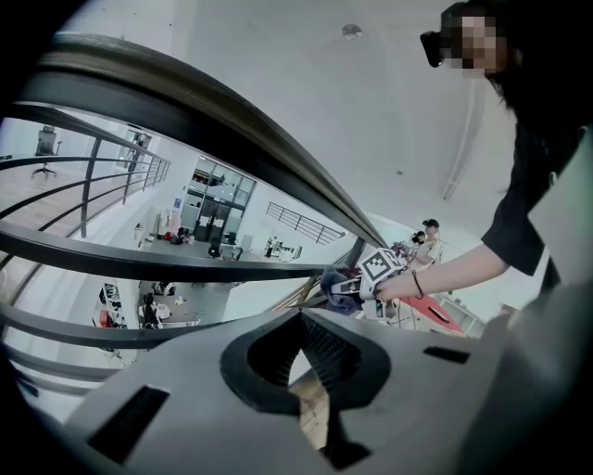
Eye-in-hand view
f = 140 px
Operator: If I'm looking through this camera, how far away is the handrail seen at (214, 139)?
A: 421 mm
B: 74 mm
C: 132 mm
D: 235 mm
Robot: C
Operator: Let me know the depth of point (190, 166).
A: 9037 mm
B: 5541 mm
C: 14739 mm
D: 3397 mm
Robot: B
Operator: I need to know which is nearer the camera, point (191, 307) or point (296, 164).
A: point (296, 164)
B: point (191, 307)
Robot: A
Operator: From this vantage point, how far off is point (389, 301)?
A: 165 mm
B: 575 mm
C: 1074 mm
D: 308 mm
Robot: D
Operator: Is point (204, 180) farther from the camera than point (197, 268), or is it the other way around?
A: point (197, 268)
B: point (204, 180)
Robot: B
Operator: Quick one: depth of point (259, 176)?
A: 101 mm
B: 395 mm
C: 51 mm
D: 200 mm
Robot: D
